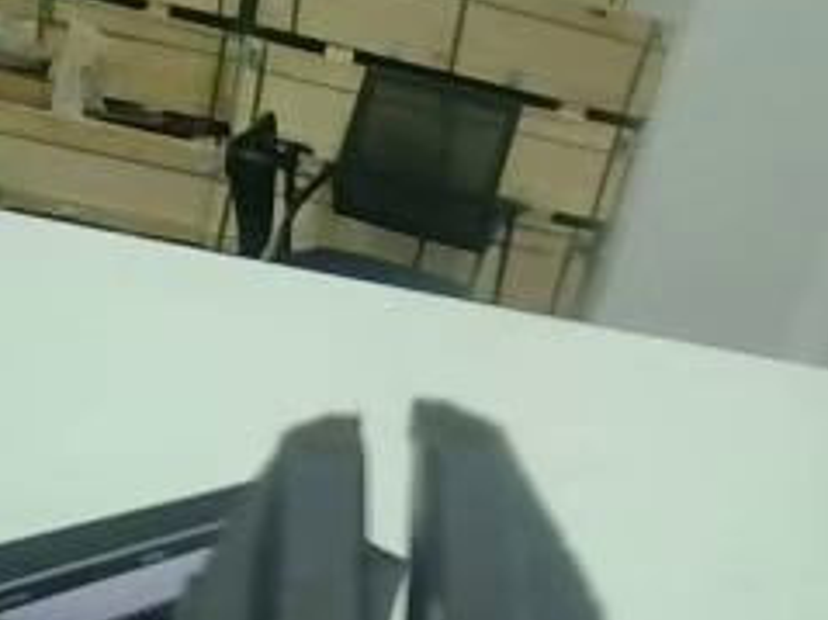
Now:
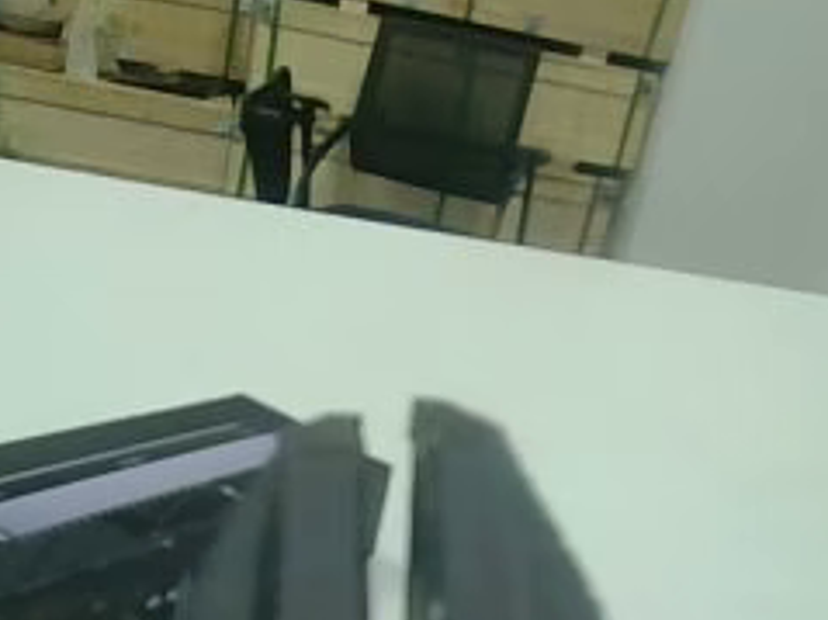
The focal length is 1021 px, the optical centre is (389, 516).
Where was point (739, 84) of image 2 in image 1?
[713, 143]
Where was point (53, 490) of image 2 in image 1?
[79, 590]
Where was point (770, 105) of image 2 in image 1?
[743, 164]
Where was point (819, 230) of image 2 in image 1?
[789, 286]
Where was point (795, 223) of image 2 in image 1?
[765, 278]
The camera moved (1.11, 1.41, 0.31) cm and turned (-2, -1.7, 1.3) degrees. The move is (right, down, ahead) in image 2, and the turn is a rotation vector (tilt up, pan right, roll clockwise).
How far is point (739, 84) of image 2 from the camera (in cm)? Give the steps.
In image 1: (713, 143)
Lens distortion: small
Corrected for the turn = (713, 143) rotated by (2, 1.7, -1.3) degrees = (742, 90)
Disparity in y = 90 - 84 = 6 px, too small to triangulate
Depth by eye ~ 285.0 cm
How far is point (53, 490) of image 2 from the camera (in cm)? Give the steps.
In image 1: (79, 590)
Lens distortion: small
Corrected for the turn = (79, 590) rotated by (2, 1.7, -1.3) degrees = (114, 560)
Disparity in y = 560 - 490 = 70 px
Pixels from centre = 560 - 516 = 44 px
Depth = (focal length * move down - pixels from centre * move ahead) / disparity = (1021 * 1.41 - 44 * 0.31) / 70 = (1439.61 - 13.64) / 70 = 1425.97 / 70 = 20.4 cm
